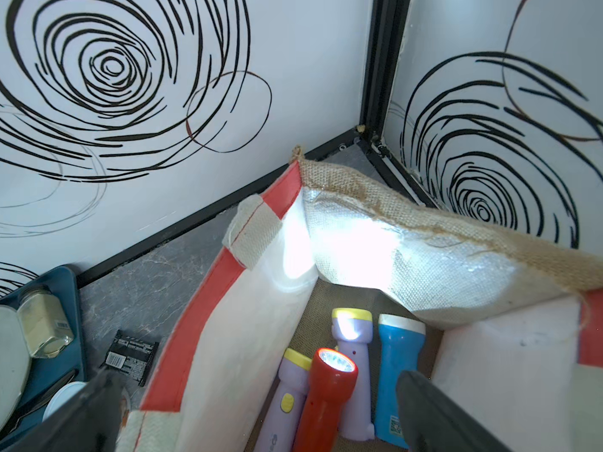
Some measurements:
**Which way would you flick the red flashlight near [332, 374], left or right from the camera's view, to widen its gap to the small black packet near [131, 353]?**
right

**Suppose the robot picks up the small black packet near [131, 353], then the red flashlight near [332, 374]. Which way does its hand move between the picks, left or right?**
right

